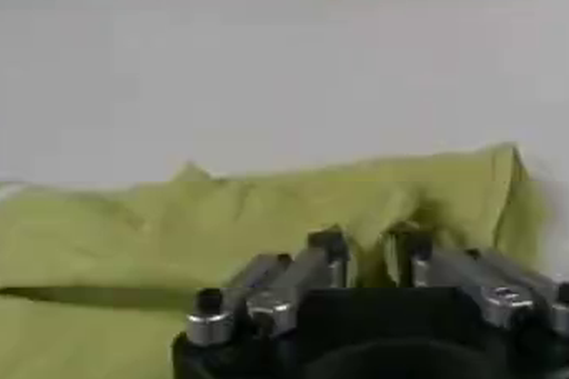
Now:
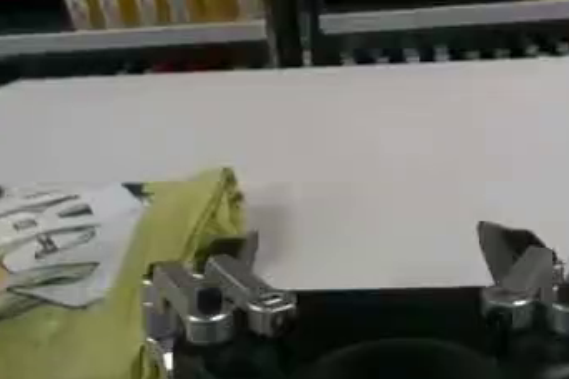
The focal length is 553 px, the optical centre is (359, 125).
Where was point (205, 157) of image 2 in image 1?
[208, 86]
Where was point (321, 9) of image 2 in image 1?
out of view
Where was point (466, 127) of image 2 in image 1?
[515, 62]
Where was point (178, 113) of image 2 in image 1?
[182, 32]
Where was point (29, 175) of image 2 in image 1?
[10, 99]
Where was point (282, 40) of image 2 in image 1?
out of view
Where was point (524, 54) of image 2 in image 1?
out of view
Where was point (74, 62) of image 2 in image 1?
out of view
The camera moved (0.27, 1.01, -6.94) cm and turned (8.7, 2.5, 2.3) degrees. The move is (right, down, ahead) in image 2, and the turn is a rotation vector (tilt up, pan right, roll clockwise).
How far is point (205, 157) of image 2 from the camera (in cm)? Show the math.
Match in image 1: (208, 86)
Lens distortion: small
Without the rotation = (208, 86) rotated by (-8.7, -2.5, -2.3) degrees = (182, 177)
Parallax in x = 182 - 205 = -23 px
Pixels from centre = 182 - 359 = -177 px
Depth = (focal length * move right - pixels from centre * move ahead) / parallax = (553 * 0.27 - (-177) * (-6.94)) / (-23) = (149.31 - 1228.38) / (-23) = -1079.07 / (-23) = 46.9 cm
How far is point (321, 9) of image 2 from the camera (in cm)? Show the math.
Match in image 1: out of view, so can't triangulate
Estimated depth ~ 111.7 cm
